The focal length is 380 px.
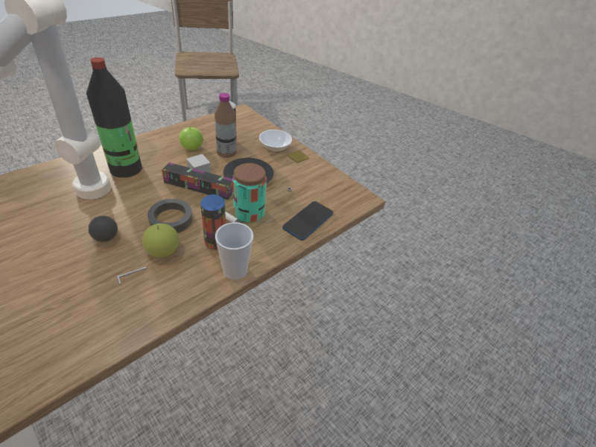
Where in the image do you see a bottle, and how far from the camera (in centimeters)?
(113, 121), 95.1 centimeters

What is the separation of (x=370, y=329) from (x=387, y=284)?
1.009 ft

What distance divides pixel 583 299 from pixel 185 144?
222.8 centimetres

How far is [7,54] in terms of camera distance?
71.7cm

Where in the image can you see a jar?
[249,192]

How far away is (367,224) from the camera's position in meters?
2.351

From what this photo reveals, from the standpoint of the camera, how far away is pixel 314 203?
3.459 feet

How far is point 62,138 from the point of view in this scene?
2.882 ft

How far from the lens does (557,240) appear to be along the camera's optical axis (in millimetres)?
2419

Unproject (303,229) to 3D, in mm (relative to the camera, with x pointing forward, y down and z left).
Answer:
(975, 16, -14)

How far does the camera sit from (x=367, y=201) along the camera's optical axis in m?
1.097

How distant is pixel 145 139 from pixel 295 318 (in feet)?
3.472

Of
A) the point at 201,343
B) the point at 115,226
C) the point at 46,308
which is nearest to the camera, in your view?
the point at 46,308

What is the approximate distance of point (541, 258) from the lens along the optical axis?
2282 mm

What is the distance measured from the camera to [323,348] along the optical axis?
67.78 inches

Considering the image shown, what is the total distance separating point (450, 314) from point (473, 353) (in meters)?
0.213

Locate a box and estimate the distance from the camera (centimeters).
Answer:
(197, 180), 102.5 centimeters

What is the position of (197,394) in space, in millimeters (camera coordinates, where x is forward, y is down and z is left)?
(1523, 688, 403)

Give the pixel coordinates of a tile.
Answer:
(298, 156)

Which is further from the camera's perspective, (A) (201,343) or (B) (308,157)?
(A) (201,343)

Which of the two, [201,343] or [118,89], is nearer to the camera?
[118,89]
